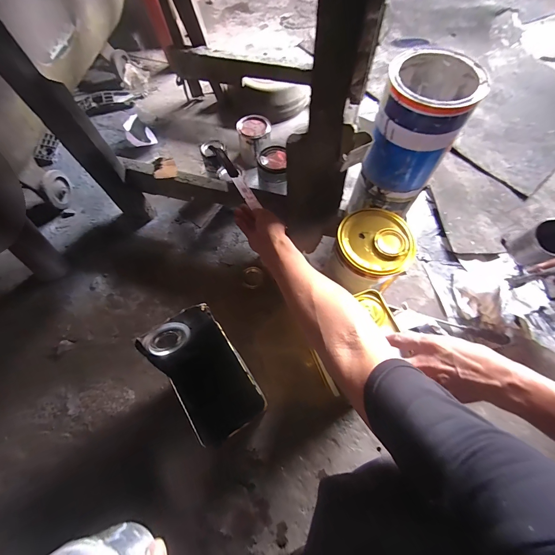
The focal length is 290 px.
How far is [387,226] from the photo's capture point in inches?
24.30

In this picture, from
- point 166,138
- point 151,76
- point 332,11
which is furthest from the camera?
point 151,76

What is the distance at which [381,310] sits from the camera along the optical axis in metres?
0.492

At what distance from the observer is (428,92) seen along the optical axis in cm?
60.2

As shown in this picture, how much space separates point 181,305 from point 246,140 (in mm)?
534

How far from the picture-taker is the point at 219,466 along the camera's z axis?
2.015ft

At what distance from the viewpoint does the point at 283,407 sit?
25.94 inches

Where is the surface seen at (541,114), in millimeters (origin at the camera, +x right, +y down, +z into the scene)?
(926, -571, 1012)

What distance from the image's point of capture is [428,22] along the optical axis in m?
1.242

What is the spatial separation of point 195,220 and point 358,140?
580mm

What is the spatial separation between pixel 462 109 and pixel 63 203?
3.349 feet

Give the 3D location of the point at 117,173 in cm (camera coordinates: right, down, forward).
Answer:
(-38.2, -24.9, 68.9)

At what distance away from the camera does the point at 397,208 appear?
756 mm

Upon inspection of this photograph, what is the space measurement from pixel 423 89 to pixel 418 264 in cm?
42.9

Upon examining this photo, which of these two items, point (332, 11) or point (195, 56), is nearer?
point (332, 11)

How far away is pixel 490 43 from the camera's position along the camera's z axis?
1.186 meters

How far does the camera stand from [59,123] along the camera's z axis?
570mm

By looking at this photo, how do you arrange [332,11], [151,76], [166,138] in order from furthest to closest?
[151,76]
[166,138]
[332,11]

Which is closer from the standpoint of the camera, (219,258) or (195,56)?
(219,258)

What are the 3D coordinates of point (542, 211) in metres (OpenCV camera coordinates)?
(0.804, -0.200, 0.875)

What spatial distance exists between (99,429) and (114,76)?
1.219 m

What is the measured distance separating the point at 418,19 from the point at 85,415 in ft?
6.206

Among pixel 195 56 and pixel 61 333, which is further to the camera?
pixel 195 56
